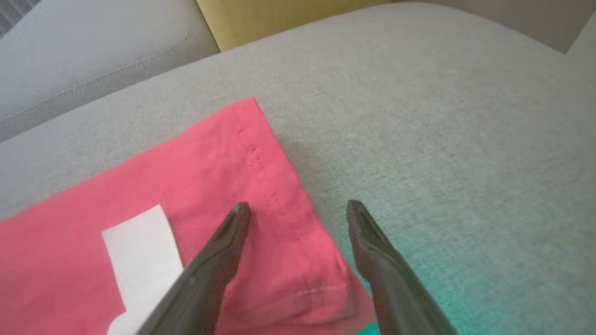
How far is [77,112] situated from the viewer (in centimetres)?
24.0

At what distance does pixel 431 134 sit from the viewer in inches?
5.74

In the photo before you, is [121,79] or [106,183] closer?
[106,183]

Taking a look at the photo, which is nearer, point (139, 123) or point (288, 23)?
point (139, 123)

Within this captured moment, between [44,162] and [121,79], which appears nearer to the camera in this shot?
[44,162]

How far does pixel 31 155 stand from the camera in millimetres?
195

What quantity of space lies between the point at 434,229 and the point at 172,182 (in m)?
0.129

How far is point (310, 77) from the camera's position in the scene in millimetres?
201

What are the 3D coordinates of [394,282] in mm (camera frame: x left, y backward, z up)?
(-28, -66, -33)

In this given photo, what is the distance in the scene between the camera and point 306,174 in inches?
5.41

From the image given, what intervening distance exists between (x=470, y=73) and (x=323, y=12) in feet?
0.929

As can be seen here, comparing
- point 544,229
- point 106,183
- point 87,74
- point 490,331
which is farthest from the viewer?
point 87,74

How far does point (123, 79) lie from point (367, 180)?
1.438ft

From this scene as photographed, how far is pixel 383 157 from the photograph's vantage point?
139mm

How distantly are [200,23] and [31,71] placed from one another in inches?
11.69

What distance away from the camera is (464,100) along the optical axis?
16.2 centimetres

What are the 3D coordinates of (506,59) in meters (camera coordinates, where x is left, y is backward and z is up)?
(-0.163, -0.192, 0.085)

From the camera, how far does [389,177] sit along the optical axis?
13.0 cm

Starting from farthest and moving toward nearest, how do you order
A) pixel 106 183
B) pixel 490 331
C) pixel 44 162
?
1. pixel 44 162
2. pixel 106 183
3. pixel 490 331

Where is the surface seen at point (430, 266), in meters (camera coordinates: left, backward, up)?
(-0.057, -0.100, -0.043)

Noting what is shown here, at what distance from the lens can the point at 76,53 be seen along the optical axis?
397 mm

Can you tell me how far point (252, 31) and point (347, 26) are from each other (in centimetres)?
17.1

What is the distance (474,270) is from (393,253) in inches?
2.02
